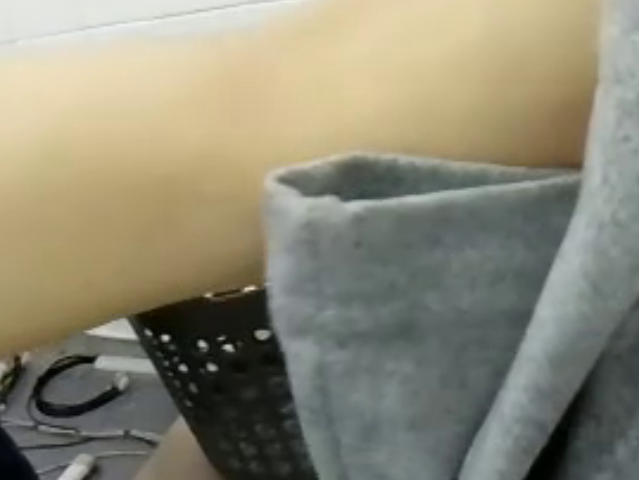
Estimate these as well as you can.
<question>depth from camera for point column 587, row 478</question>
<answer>Somewhere near 4.2 inches.</answer>
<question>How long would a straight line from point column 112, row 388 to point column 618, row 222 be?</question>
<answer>I'd say 96.6 inches.</answer>
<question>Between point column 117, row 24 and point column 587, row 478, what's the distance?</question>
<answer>Looks like 78.5 inches.</answer>
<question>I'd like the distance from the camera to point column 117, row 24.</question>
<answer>Point column 117, row 24 sits about 76.9 inches away.</answer>
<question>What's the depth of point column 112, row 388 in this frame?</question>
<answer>Maybe 95.3 inches.</answer>
